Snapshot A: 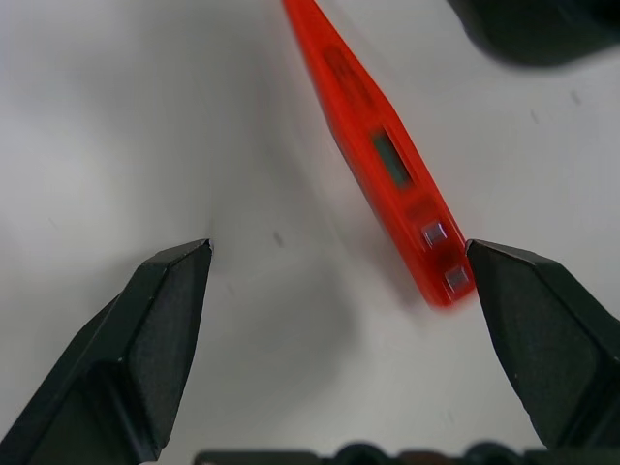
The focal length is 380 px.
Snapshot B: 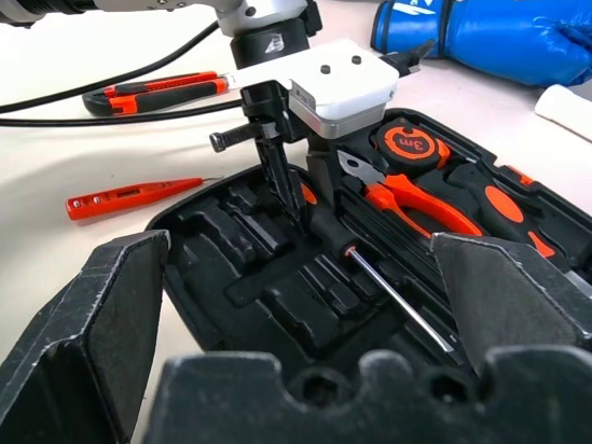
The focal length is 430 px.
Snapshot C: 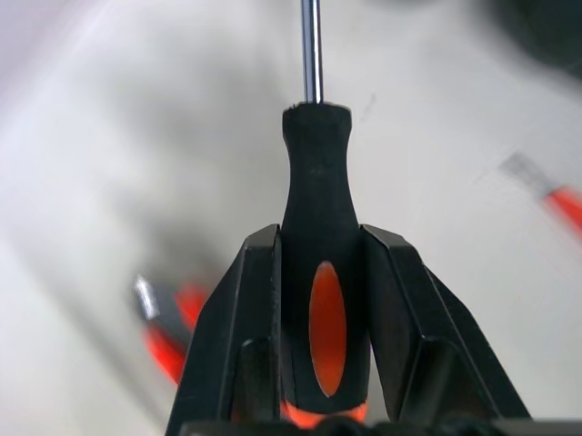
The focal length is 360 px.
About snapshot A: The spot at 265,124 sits 10.8 cm from the camera.
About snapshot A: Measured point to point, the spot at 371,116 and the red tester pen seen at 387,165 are 1.3 cm apart.
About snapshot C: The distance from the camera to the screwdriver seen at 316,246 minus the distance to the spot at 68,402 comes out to -2.8 cm.
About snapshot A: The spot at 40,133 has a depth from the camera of 9.4 cm.
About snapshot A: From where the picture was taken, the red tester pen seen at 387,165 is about 10.1 cm away.
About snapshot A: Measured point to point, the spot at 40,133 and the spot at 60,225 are 2.4 cm apart.
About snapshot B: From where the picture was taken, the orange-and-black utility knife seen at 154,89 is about 41.2 cm away.
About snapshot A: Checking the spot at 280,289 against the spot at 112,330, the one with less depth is the spot at 112,330.
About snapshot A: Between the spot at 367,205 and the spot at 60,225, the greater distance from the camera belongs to the spot at 367,205.
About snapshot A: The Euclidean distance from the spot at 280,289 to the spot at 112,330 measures 5.1 cm.
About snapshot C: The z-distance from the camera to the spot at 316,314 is 8.1 cm.
